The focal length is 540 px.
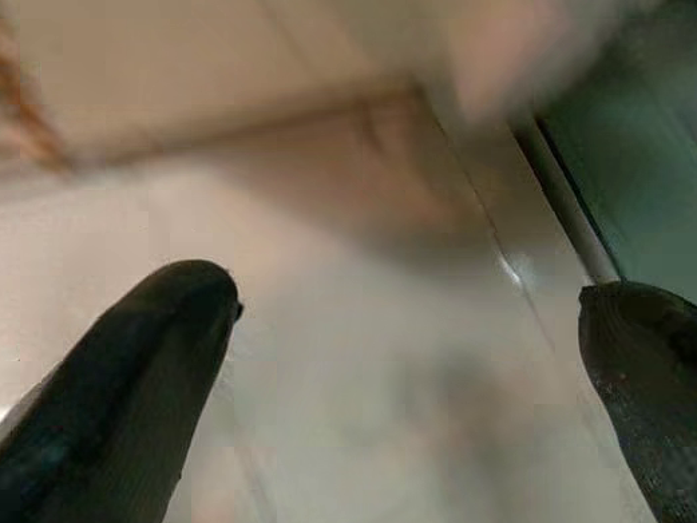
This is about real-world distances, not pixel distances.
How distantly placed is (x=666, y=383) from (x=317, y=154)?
813 mm

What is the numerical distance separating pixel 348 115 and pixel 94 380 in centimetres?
85.0

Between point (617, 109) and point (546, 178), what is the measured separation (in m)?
0.234

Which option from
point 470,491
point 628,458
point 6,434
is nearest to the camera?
point 6,434

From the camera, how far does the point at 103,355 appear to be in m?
0.067

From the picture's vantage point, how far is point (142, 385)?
0.066m

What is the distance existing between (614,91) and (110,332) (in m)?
1.140

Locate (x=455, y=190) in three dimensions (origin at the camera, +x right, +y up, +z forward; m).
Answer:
(0.177, 0.118, 0.887)

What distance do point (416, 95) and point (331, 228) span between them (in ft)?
0.889

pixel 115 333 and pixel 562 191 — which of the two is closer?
pixel 115 333

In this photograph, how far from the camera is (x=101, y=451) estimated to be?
60mm

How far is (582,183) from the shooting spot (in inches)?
37.02

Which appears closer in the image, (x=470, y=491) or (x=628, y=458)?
(x=628, y=458)

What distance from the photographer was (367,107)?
878 mm

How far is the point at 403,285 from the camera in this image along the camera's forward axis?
33.20 inches

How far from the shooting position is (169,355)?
73 millimetres

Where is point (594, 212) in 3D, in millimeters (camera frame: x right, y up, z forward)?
(437, 88, 941)

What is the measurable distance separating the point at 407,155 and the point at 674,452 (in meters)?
0.836

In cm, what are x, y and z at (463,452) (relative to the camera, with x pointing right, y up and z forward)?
(17.8, -29.5, 83.5)

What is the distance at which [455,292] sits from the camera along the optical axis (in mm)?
857

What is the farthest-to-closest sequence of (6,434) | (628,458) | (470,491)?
1. (470,491)
2. (628,458)
3. (6,434)

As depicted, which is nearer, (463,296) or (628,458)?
(628,458)

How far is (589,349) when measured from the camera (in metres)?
0.101
